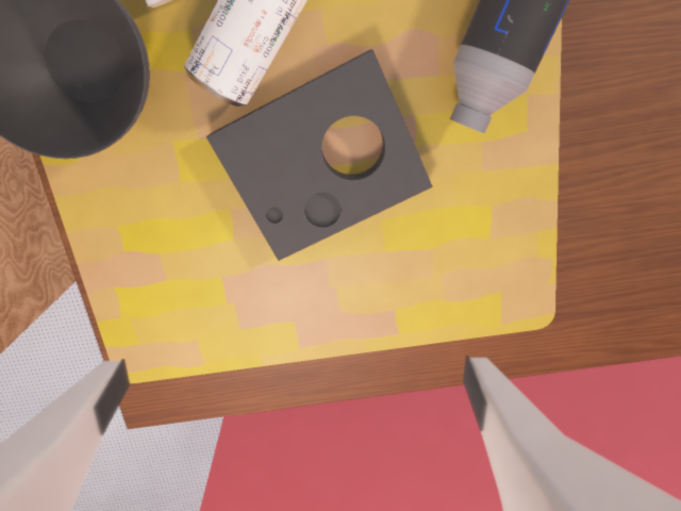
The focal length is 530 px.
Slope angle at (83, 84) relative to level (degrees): 0°
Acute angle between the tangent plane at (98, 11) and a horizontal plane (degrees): 46°
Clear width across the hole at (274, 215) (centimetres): 1.4 centimetres
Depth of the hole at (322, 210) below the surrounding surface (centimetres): 0.5 centimetres
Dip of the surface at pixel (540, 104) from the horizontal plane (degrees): 0°
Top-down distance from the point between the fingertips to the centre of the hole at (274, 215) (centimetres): 5.9 centimetres
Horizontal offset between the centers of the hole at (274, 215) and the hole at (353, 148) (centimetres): 8.7 centimetres
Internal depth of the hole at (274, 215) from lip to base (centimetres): 0.4 centimetres
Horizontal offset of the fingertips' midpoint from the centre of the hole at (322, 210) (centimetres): 4.7 centimetres
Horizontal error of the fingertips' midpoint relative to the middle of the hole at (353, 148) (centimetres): 3.5 centimetres
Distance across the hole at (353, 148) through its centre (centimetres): 5.2 centimetres
